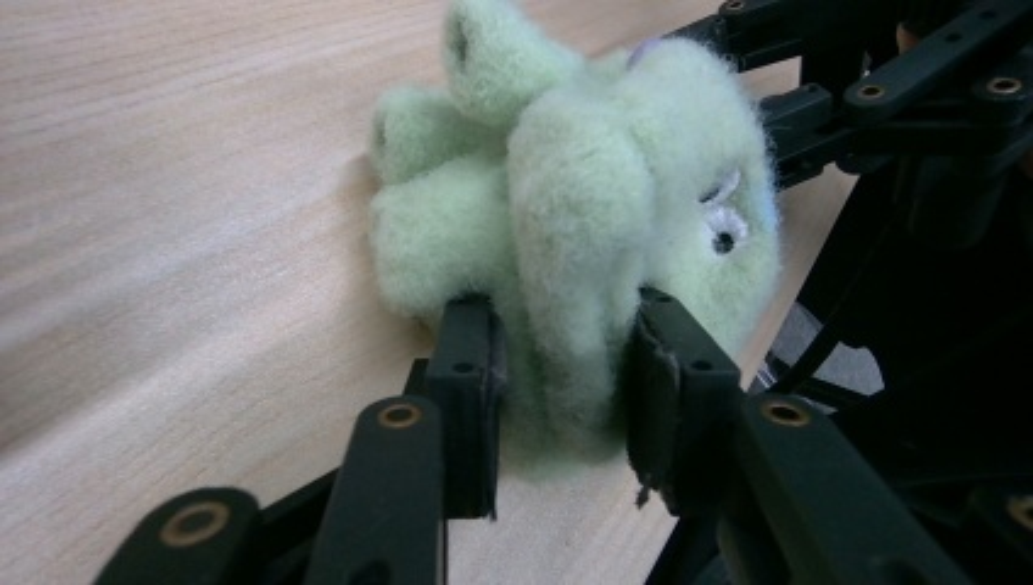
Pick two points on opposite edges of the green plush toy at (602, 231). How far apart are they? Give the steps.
Real size ≈ 8.0 cm
Edge pixels: (371, 231), (775, 231)
Size in the image = 775 − 371 = 404 px
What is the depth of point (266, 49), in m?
0.116
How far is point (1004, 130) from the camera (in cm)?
10.6
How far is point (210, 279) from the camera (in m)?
0.094
